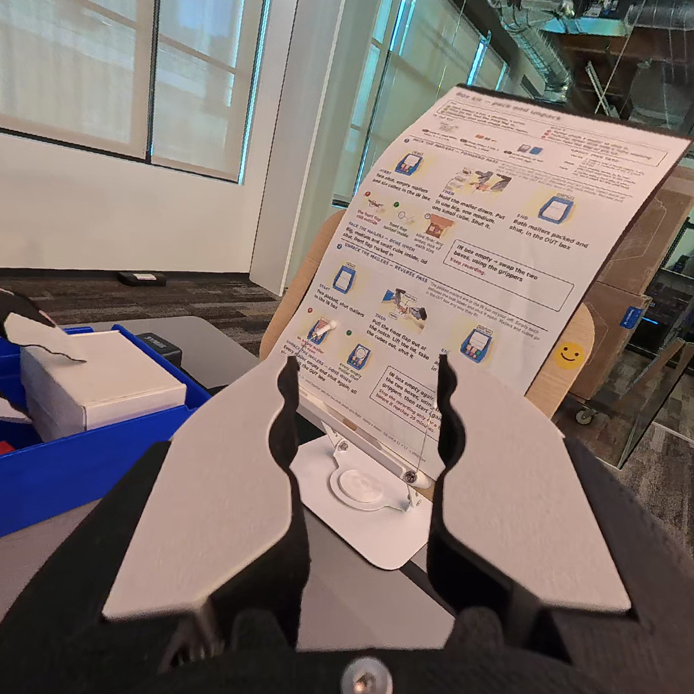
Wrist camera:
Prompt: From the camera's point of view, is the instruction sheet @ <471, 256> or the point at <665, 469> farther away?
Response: The point at <665, 469>

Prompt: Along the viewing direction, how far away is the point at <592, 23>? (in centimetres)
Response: 366.0 centimetres

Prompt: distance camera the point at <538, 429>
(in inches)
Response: 3.6 inches

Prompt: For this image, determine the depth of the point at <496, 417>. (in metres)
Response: 0.097 metres

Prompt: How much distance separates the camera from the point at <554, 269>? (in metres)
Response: 0.398 metres

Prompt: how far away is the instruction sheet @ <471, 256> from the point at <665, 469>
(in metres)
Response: 3.034 metres

